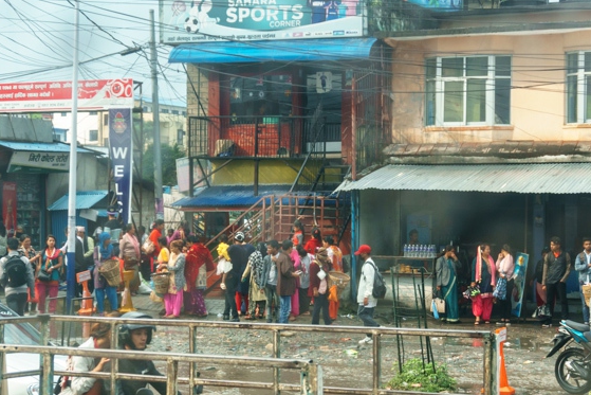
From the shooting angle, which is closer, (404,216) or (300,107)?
(404,216)

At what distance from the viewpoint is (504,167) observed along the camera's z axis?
66.4ft

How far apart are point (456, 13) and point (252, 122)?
610 cm

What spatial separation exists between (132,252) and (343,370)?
8398 millimetres

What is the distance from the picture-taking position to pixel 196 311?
2029cm

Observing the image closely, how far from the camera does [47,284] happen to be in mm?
19562

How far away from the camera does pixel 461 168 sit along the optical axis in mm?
20566

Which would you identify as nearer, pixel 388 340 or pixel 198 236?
pixel 388 340

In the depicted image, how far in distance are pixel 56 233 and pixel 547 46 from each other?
64.6 feet

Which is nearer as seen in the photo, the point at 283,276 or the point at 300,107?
the point at 283,276

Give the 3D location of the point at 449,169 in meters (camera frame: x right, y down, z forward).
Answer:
(3.22, -0.57, 20.59)

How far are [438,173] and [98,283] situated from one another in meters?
7.29

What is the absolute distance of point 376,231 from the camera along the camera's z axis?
22243 mm

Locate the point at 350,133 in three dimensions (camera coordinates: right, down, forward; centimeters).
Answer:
(127, -146, 2282)

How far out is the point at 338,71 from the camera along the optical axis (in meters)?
25.2

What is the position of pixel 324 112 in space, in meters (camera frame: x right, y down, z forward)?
(0.77, -2.26, 26.58)

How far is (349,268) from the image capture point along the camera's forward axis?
72.8 ft

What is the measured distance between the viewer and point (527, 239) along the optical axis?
20909 mm

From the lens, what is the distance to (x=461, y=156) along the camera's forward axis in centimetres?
2100

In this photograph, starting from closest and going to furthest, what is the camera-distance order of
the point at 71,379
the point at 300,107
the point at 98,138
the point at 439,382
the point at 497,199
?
the point at 71,379 → the point at 439,382 → the point at 497,199 → the point at 300,107 → the point at 98,138

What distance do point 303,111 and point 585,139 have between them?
8.65 metres

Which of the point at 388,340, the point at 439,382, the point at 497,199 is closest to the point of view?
the point at 439,382

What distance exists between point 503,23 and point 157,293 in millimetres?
10456
